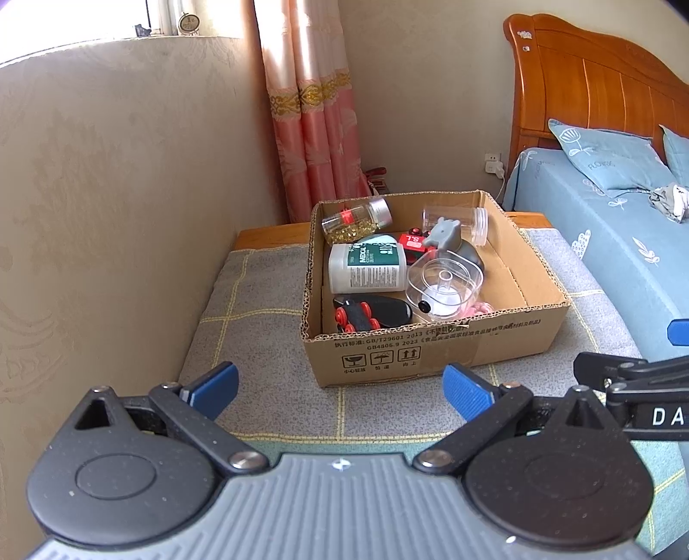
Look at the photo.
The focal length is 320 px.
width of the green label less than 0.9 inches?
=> No
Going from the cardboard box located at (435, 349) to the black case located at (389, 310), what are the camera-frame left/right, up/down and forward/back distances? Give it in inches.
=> Left by 1.2 inches / up by 1.2 inches / forward by 2.5 inches
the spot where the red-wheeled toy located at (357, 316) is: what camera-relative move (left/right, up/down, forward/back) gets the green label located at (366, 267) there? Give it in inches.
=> Left by 0.4 inches / down by 2.0 inches / back by 0.4 inches
